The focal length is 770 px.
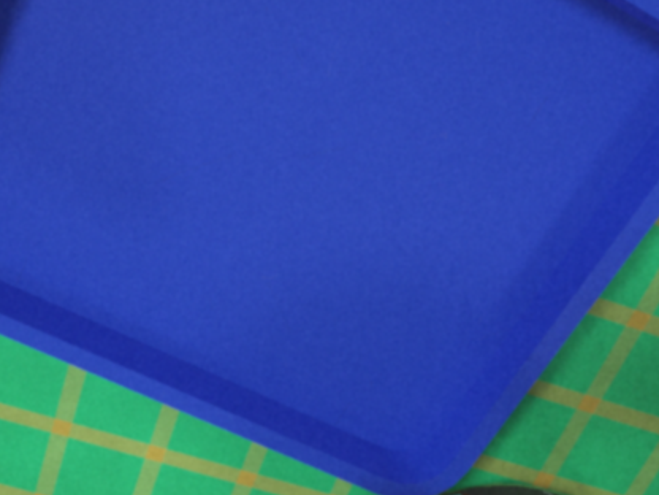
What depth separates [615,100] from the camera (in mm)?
172

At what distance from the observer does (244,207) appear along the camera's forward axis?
17.5cm

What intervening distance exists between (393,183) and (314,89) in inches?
1.08

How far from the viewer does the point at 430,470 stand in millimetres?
191

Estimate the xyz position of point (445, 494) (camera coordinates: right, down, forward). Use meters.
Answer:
(0.031, 0.066, 0.206)

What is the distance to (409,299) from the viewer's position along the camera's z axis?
0.609 feet

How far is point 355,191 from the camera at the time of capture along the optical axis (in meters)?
0.175

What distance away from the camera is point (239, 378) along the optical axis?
19.1cm

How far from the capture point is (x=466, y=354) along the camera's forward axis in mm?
192

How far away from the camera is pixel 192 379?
182mm

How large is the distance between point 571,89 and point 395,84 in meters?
0.038

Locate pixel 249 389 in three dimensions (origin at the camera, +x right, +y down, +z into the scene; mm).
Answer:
(-20, 36, 192)

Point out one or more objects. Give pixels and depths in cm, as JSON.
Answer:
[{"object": "tray", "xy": [285, 140], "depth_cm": 17.0}]
